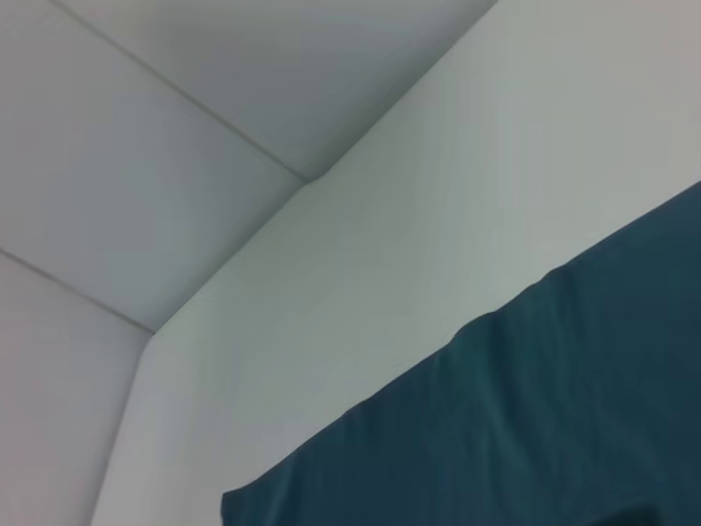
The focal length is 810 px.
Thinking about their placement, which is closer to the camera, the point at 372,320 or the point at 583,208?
the point at 583,208

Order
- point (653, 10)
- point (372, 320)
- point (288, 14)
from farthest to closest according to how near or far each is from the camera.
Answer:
point (288, 14) > point (372, 320) > point (653, 10)

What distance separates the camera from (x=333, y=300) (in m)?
0.782

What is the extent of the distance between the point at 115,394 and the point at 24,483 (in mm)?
189

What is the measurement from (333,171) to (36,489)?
21.34 inches

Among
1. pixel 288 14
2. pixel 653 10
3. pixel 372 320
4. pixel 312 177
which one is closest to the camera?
pixel 653 10

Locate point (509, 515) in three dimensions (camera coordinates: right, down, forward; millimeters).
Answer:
(87, 139, 447)

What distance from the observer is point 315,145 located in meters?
0.988

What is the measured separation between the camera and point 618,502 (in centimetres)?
39.4

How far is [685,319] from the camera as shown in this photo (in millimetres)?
421

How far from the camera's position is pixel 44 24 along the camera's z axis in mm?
914

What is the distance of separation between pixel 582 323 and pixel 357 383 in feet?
0.763

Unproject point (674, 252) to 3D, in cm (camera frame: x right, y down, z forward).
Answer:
(17.8, -0.6, 45.3)

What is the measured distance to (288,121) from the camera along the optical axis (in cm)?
96.8

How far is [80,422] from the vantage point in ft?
3.604

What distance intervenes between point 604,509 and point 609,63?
0.348 meters

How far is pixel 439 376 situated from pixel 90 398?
2.332 ft

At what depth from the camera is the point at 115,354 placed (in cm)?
119.2

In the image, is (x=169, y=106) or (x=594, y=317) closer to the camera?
(x=594, y=317)

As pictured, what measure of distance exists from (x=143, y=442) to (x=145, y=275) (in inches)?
10.06

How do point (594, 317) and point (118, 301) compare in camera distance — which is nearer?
point (594, 317)

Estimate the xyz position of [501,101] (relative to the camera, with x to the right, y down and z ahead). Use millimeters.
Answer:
(132, -142, 717)

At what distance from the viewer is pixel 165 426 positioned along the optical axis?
986 mm
